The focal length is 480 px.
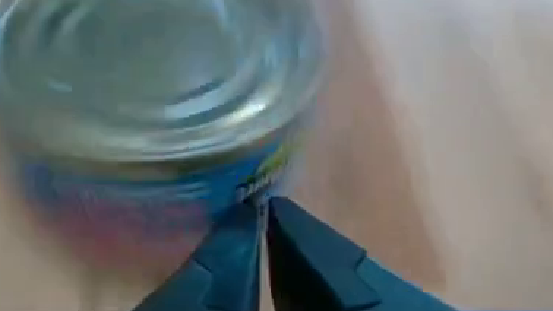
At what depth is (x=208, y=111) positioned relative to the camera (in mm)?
122

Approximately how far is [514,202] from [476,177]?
1.3 centimetres

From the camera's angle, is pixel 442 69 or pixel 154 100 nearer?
pixel 154 100

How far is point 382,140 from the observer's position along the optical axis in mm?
164

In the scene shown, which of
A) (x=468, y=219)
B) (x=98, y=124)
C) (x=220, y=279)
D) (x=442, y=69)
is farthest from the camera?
(x=442, y=69)

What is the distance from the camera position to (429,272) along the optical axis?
0.478 ft

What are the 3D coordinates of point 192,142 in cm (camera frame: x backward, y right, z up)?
(-11.6, -2.1, 0.3)

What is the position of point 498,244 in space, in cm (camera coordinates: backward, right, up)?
(-15.2, 6.6, -2.7)

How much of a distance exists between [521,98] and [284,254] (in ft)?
0.437

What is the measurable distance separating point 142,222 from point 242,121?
3.6 centimetres

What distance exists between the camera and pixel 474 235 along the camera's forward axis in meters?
0.153

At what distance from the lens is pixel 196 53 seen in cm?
13.1

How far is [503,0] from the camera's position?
203 millimetres

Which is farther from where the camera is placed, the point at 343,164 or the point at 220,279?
the point at 343,164

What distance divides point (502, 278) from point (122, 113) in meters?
0.118

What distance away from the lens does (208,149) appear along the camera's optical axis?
0.115 metres

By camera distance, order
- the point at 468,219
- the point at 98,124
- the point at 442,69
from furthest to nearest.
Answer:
1. the point at 442,69
2. the point at 468,219
3. the point at 98,124

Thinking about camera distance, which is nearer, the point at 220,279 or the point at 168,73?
the point at 220,279

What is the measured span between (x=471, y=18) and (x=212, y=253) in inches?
6.47

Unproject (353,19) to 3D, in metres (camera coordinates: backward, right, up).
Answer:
(-0.188, 0.029, 0.053)

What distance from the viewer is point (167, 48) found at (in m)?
0.130

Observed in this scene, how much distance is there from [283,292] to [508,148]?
11.5cm

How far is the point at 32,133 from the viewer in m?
0.111
